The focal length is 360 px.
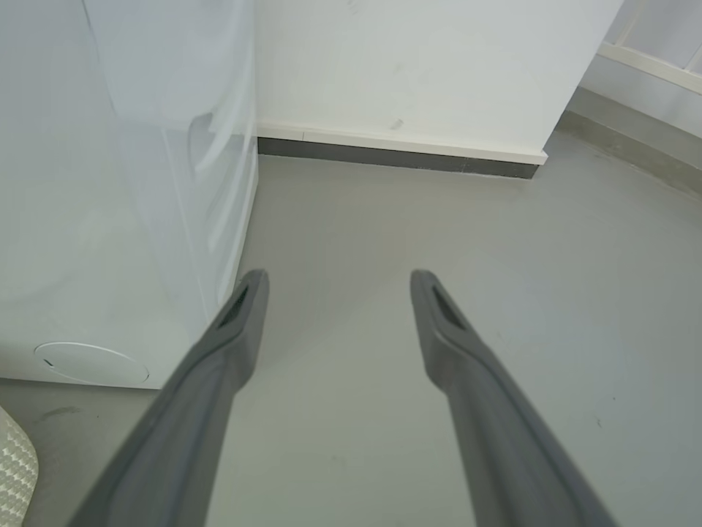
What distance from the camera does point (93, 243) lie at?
0.244 meters

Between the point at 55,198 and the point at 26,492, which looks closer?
the point at 55,198

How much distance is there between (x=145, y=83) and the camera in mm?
210

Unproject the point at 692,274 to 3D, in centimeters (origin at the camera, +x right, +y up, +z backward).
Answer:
(68.9, -2.3, -73.6)

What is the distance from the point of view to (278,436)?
436 millimetres

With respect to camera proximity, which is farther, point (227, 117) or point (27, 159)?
point (227, 117)

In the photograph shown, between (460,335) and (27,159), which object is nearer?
(460,335)

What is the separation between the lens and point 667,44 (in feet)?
3.566

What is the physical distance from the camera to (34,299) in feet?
0.944

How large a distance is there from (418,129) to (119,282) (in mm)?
712

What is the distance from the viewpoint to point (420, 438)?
1.495 ft

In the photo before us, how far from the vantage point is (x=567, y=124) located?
1.135 m

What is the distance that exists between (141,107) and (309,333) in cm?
39.4

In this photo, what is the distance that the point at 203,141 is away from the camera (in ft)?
1.118

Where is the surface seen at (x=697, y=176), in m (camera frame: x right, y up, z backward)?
(0.927, 0.231, -0.967)

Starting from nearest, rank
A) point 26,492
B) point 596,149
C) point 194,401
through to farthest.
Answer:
point 194,401 → point 26,492 → point 596,149

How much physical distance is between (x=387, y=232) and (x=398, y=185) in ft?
0.536

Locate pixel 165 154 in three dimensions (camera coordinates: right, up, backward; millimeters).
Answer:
(-132, 77, -248)

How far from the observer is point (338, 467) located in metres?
0.421

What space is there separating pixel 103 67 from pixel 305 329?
0.430 m

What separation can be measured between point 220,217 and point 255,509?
1.094 feet

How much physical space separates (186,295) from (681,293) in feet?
2.841

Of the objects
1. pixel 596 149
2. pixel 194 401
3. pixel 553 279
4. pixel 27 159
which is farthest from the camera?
pixel 596 149
